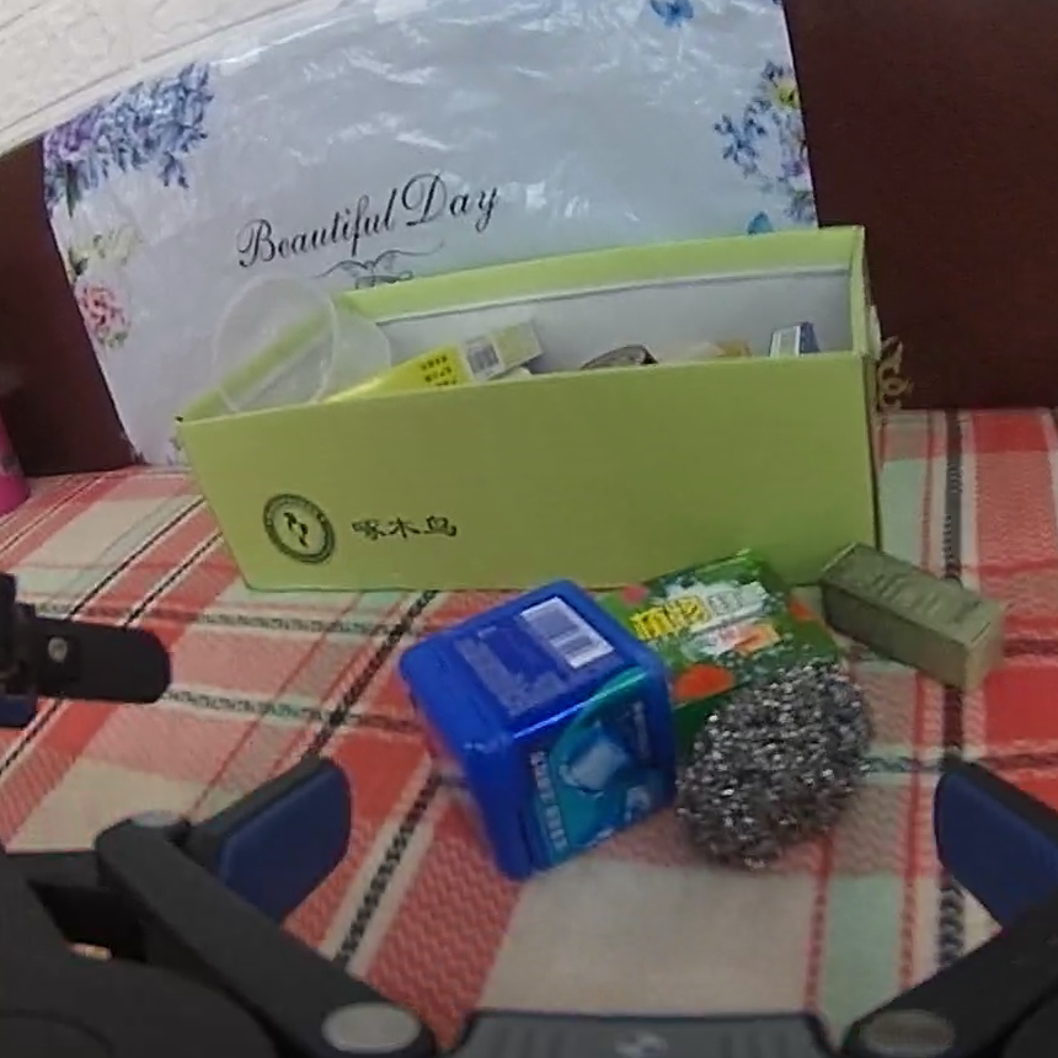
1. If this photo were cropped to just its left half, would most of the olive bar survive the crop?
No.
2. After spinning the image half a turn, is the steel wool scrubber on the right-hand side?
No.
